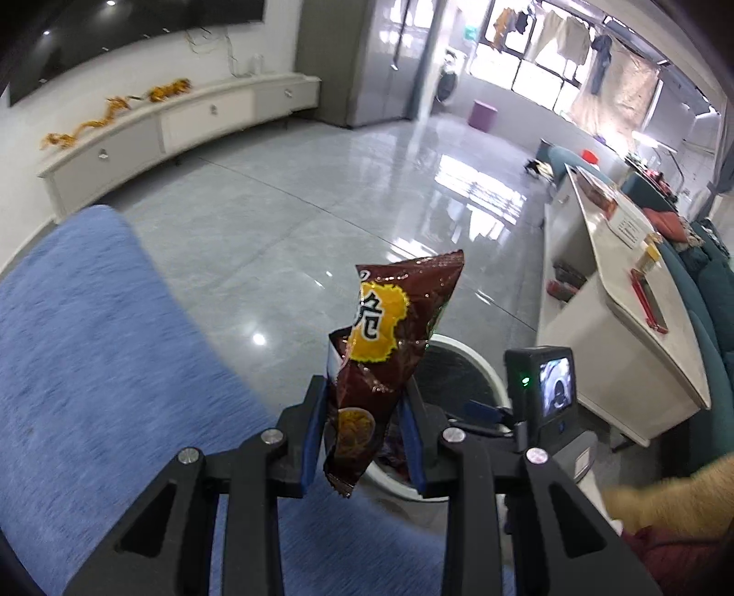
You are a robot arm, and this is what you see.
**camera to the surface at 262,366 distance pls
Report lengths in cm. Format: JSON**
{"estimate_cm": 62.0}

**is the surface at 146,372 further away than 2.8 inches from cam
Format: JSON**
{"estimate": true}

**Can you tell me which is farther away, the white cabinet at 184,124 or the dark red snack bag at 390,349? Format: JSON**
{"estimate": "white cabinet"}

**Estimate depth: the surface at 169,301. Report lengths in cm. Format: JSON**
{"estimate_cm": 15.9}

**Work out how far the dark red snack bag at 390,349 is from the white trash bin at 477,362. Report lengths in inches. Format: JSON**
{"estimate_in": 13.9}

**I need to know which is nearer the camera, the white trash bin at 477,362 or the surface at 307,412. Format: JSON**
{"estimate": "surface at 307,412"}

